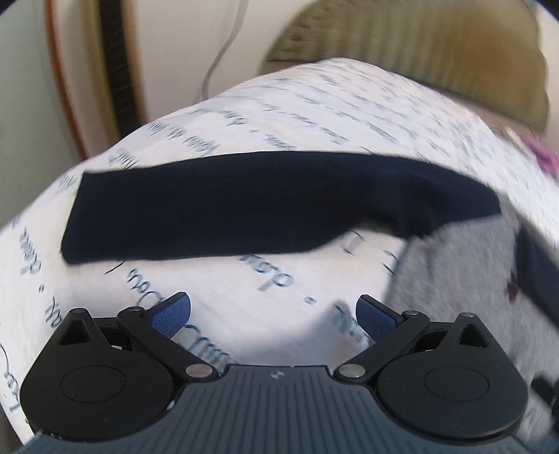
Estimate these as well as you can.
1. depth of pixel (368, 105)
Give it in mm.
about 376mm
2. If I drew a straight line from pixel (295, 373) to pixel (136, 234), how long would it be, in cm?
about 16.3cm
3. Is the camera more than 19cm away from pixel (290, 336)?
nope
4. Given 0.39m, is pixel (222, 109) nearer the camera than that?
yep
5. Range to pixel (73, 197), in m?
about 0.186m
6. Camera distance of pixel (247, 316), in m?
about 0.152m
